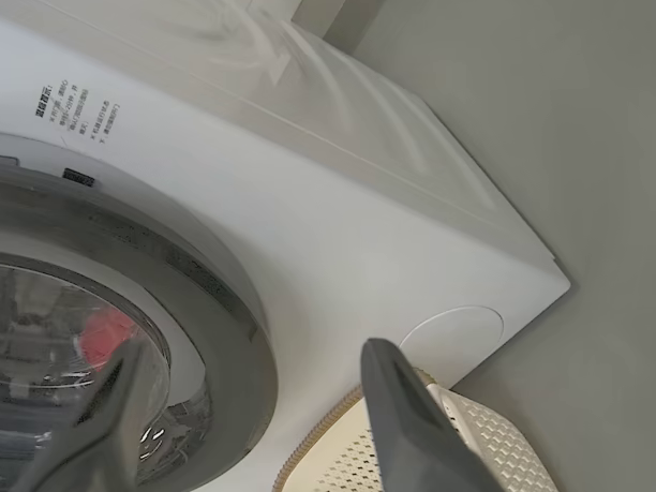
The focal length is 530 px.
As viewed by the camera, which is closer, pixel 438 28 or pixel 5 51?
pixel 5 51

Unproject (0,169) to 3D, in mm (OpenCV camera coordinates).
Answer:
(-190, -45, 280)

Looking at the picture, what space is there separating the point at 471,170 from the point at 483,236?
16.4cm

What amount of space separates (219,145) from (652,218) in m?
0.380

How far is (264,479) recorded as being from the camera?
0.645 m

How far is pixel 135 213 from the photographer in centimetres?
32.8

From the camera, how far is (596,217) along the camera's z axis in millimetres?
544

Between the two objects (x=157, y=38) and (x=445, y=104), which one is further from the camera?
(x=445, y=104)

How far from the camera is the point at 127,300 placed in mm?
364

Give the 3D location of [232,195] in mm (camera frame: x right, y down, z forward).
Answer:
(-70, -36, 377)

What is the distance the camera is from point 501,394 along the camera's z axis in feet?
1.857

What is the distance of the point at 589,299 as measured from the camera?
521mm

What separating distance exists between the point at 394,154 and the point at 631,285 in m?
0.230

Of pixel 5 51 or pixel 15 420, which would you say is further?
pixel 15 420

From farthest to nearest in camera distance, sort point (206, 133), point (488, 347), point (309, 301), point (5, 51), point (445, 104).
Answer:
point (445, 104) > point (488, 347) > point (309, 301) > point (206, 133) > point (5, 51)

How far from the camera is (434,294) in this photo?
491 mm

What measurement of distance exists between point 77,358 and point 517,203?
0.517 meters

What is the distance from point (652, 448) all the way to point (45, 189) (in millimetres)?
478

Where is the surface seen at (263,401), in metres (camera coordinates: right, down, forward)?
(-0.058, 0.140, 0.463)

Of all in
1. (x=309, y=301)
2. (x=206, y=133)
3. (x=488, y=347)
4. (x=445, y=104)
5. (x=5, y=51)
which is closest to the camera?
(x=5, y=51)

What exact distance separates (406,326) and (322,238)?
144 mm

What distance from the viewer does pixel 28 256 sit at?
1.071 feet

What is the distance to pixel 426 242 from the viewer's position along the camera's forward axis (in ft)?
1.476
